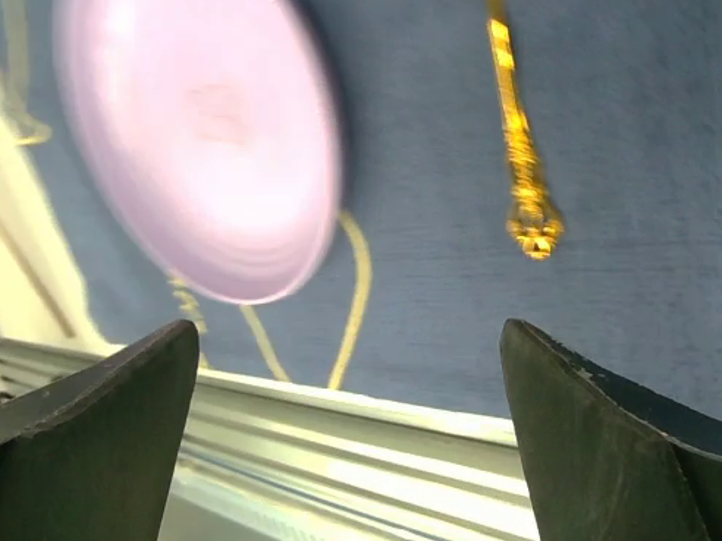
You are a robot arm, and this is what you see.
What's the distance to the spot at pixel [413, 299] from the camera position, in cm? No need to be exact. 28
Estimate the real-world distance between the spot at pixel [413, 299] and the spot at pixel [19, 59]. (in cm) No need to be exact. 34
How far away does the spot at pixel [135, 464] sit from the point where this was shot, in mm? 107
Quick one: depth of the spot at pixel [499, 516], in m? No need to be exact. 0.32
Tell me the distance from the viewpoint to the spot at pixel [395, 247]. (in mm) 271
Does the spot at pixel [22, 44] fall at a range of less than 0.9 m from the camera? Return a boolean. true
